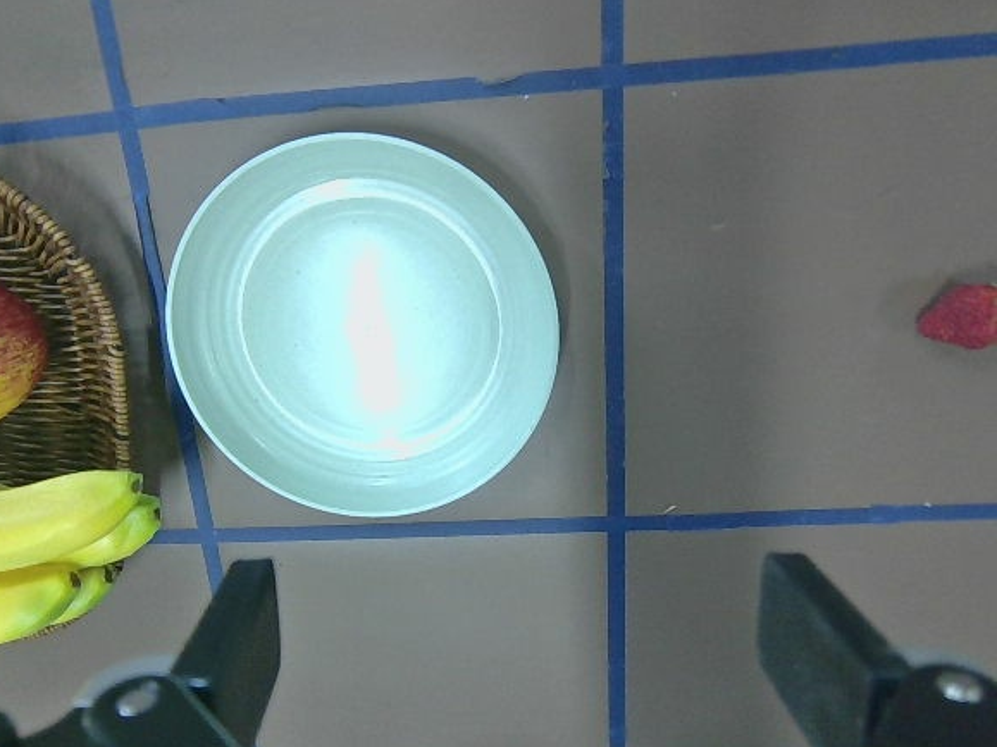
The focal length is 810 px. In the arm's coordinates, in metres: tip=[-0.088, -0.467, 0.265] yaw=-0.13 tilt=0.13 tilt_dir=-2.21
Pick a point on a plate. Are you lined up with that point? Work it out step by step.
Plate: pixel (364, 334)
Where the gripper would land: (525, 296)
Error right in the image ≈ -0.083 m
Error up in the image ≈ -0.022 m
Image right, in the arm's axes = (cos(yaw), sin(yaw)) = (cos(-0.13), sin(-0.13)) = (0.992, -0.130)
Image up, in the arm's axes = (-sin(yaw), cos(yaw)) = (0.130, 0.992)
Move = error right × image right + error up × image up = -0.083 × (0.992, -0.130) + (-0.022) × (0.130, 0.992) = (-0.085, -0.011) m
New position = tip + move = (-0.088, -0.467) + (-0.085, -0.011) = (-0.173, -0.478) m
Length of the move = √((-0.085)² + (-0.011)²) = 0.086 m
Lined up (within 0.02 m)? 0.086 ≥ 0.02, so no
